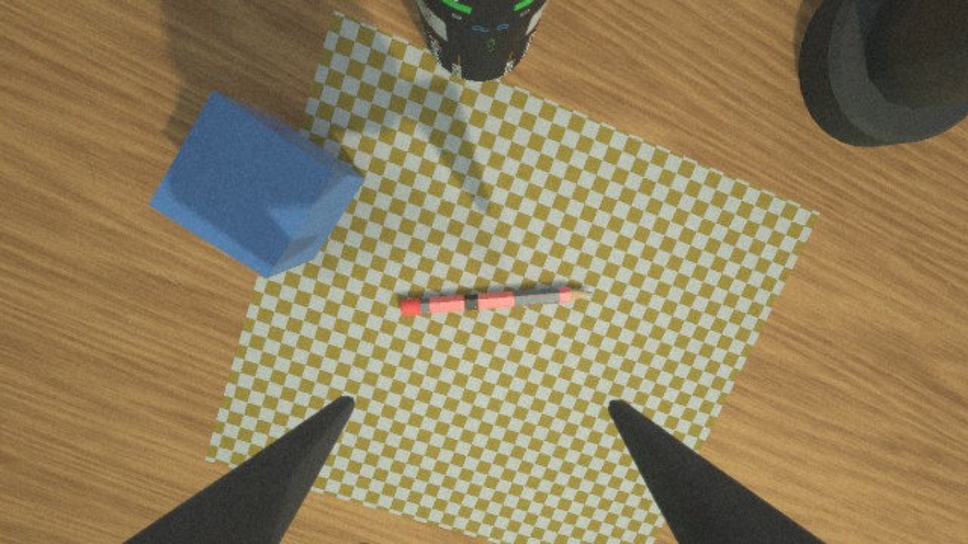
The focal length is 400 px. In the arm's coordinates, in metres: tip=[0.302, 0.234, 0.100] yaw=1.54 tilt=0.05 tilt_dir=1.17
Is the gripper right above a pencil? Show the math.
Pencil: at (490, 301)
Spot straight below the gripper: (474, 319)
Error right in the image ~ 0.009 m
Error up in the image ~ 0.012 m
Image right, in the arm's axes = (cos(yaw), sin(yaw)) = (cos(1.54), sin(1.54)) = (0.031, 1.000)
Image up, in the arm's axes = (-sin(yaw), cos(yaw)) = (-1.000, 0.031)
Move = error right * image right + error up * image up = 0.009 * (0.031, 1.000) + 0.012 * (-1.000, 0.031) = (-0.012, 0.009) m
New position = tip + move = (0.302, 0.234) + (-0.012, 0.009) = (0.290, 0.243) m
Length of the move = sqrt((-0.012)**2 + 0.009**2) = 0.015 m
Lined up (within 0.02 m)? 0.015 < 0.02, so yes
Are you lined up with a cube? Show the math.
Cube: at (254, 188)
Spot straight below the gripper: (474, 319)
Error right in the image ~ -0.087 m
Error up in the image ~ 0.069 m
Image right, in the arm's axes = (cos(yaw), sin(yaw)) = (cos(1.54), sin(1.54)) = (0.031, 1.000)
Image up, in the arm's axes = (-sin(yaw), cos(yaw)) = (-1.000, 0.031)
Move = error right * image right + error up * image up = -0.087 * (0.031, 1.000) + 0.069 * (-1.000, 0.031) = (-0.072, -0.085) m
New position = tip + move = (0.302, 0.234) + (-0.072, -0.085) = (0.230, 0.149) m
Length of the move = sqrt((-0.072)**2 + (-0.085)**2) = 0.111 m
Lined up (within 0.02 m)? 0.111 >= 0.02, so no
